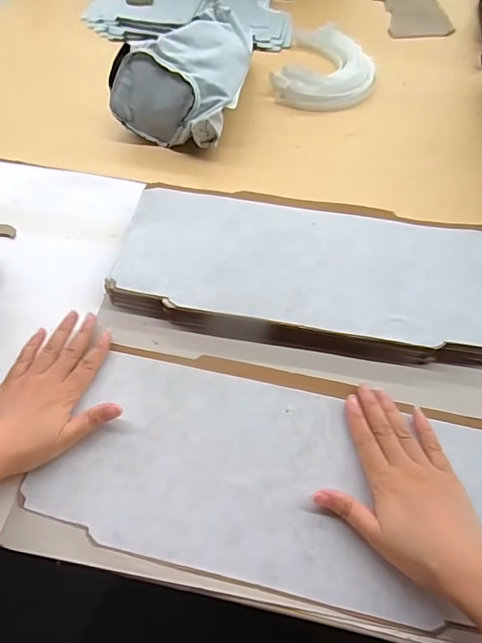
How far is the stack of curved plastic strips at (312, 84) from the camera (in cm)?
73.1
